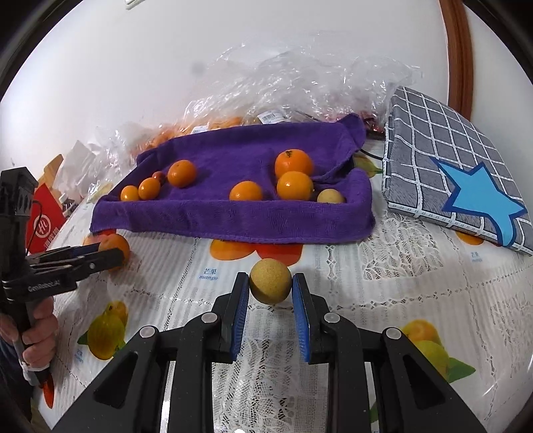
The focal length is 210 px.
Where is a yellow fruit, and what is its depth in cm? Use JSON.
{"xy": [270, 281], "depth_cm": 11.2}
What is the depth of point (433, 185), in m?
0.168
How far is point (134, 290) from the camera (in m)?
0.158
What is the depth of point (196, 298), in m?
0.148
